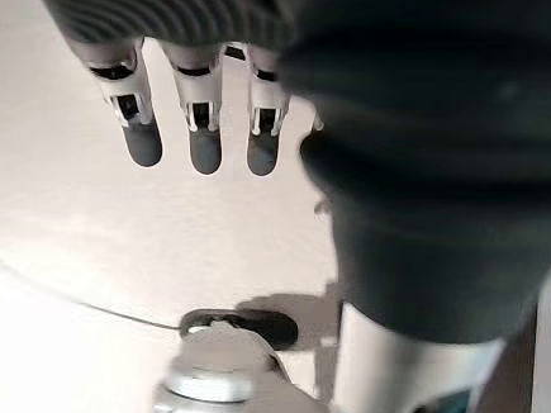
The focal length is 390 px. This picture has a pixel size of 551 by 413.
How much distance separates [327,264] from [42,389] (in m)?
0.498

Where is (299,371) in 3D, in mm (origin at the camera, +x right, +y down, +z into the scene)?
(40, 271, 613)

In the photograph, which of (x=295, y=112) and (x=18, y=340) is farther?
(x=295, y=112)

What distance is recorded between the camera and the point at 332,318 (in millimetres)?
647

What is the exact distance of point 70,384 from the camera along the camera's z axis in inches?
20.72

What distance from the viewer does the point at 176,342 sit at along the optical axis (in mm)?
577

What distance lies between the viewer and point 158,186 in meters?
0.650

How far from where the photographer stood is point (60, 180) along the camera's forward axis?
61.2cm

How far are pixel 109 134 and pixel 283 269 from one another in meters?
0.368

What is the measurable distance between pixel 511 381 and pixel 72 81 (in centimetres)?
88.2

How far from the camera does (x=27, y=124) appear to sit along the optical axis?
0.624 metres

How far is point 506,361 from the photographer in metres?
0.670

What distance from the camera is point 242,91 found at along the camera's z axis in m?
0.728

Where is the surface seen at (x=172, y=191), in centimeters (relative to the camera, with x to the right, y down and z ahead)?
(-17.6, -2.6, 65.3)

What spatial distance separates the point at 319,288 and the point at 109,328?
1.157 ft

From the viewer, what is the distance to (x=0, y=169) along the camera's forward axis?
59.5 centimetres

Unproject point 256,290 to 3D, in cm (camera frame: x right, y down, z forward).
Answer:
(-3.2, 13.9, 63.4)

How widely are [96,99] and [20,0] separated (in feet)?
0.690

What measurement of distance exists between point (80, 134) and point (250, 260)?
13.75 inches
